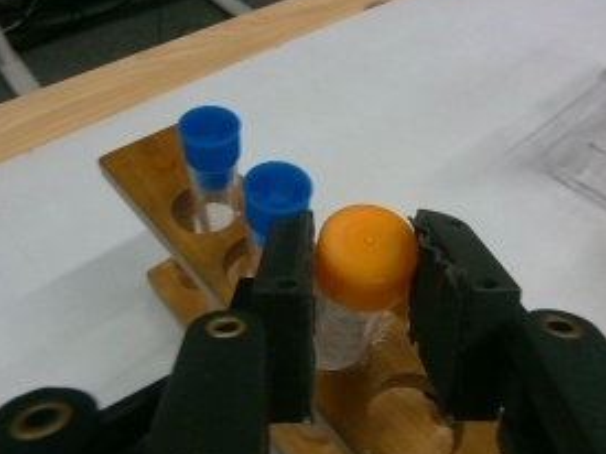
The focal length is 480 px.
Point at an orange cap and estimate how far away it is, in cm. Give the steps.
Location: (366, 245)
Opposite edges: (366, 206), (366, 309)
Span in the image = 309 - 206 = 103 px
Physical span ≈ 2.0 cm
Depth = focal length × physical span / span in the image = 480 × 2.0 / 103 = 9.3 cm
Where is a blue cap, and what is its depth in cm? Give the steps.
Location: (278, 186)
Opposite edges: (246, 216), (302, 170)
Span in the image = √((302 - 246)² + (216 - 170)²) = 72 px
Physical span ≈ 1.5 cm
Depth = focal length × physical span / span in the image = 480 × 1.5 / 72 = 10.0 cm
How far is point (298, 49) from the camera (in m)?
0.39
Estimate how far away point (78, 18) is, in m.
1.68
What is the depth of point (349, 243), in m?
0.09
